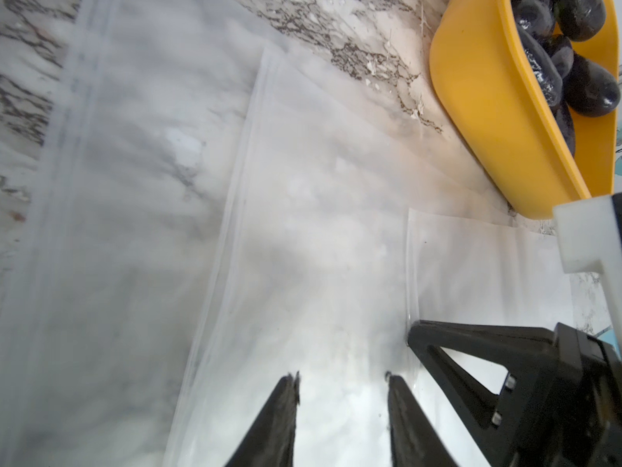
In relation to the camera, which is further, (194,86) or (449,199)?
(449,199)

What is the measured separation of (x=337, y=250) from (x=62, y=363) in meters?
0.125

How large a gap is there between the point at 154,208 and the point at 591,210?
0.176 metres

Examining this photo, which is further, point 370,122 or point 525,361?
point 370,122

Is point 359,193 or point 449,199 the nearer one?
point 359,193

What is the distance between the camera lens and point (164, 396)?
4.52 inches

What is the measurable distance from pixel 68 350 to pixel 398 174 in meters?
0.196

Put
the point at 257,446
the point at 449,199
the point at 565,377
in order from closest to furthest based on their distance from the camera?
1. the point at 257,446
2. the point at 565,377
3. the point at 449,199

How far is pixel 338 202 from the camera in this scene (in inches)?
6.46

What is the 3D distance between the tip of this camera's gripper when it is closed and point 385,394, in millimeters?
98

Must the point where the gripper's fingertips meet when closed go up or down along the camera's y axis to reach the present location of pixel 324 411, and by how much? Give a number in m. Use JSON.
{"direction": "down", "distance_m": 0.043}

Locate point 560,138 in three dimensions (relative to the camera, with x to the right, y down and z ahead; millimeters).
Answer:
(188, -67, 179)

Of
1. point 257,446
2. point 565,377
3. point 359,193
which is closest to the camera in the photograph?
point 257,446

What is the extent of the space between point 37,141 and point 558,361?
22.4 cm

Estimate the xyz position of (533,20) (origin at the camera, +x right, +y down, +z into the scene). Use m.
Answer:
(0.232, -0.208, 0.252)

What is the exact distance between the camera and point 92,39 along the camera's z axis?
116 mm

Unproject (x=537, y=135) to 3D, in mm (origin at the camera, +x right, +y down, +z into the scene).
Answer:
(175, -71, 185)

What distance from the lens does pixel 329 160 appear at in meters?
0.164

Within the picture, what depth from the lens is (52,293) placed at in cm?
10.3

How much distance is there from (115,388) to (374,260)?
140 millimetres

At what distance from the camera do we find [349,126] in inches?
6.89

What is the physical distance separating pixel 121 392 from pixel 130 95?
0.113 metres

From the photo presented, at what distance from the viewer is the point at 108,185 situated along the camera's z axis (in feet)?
0.373

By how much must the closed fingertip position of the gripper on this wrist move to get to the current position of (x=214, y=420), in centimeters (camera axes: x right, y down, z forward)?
(-5.3, 2.7, 2.8)

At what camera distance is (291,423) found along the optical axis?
0.078 m

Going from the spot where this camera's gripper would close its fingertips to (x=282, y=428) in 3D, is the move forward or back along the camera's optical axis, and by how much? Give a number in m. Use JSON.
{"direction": "back", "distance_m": 0.021}

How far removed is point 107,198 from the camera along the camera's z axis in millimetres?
113
